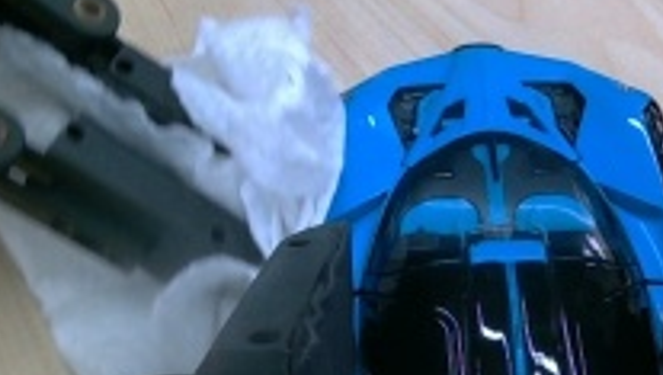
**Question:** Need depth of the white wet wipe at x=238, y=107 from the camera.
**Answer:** about 12.3 cm

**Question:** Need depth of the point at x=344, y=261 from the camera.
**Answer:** about 9.0 cm

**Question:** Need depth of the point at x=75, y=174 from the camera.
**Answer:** about 11.5 cm

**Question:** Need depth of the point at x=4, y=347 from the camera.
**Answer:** about 14.3 cm

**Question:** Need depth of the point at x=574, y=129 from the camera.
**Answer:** about 12.6 cm

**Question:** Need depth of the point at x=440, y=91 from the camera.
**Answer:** about 13.7 cm

